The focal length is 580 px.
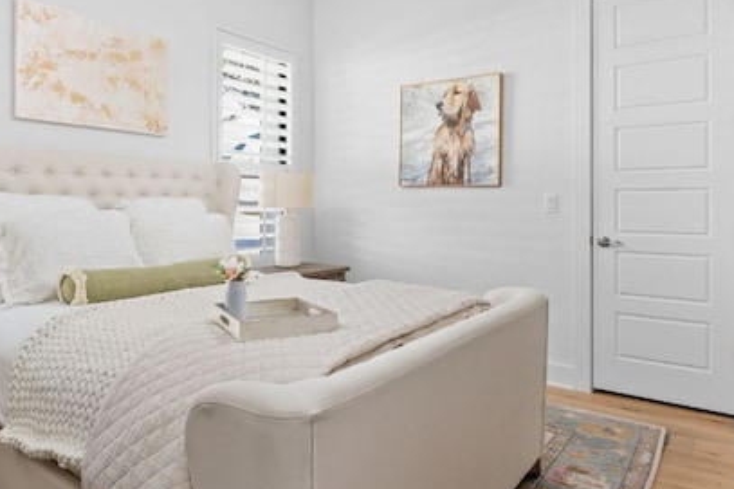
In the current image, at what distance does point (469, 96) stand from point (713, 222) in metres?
1.59

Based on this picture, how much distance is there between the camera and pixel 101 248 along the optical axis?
245 cm

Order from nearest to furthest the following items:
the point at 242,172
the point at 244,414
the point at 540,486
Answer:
1. the point at 244,414
2. the point at 540,486
3. the point at 242,172

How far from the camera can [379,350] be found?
167 cm

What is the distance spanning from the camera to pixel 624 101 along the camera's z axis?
3453mm

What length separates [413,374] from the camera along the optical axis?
143 cm

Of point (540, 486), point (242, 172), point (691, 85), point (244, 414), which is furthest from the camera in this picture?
point (242, 172)

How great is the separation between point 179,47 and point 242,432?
10.1 feet

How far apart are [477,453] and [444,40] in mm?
3027

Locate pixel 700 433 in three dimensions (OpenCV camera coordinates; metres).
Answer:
(1.62, 0.92, 3.07)

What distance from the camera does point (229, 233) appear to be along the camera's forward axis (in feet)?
10.6

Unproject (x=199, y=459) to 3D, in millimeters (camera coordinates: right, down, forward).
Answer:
(-345, 434, 1182)

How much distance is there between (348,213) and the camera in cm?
458

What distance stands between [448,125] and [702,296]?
181 cm

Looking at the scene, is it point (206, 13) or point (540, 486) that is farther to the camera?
point (206, 13)

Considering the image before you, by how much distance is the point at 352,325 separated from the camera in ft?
6.06

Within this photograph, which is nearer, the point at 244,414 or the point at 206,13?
the point at 244,414

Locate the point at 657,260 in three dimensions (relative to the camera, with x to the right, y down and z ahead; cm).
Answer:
(163, 8, 344)

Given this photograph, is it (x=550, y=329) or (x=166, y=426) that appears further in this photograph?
(x=550, y=329)

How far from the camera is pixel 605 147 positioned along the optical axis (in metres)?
3.53

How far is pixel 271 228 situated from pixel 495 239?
1648mm

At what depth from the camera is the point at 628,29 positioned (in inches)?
134

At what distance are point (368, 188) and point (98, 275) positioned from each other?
2.54 meters
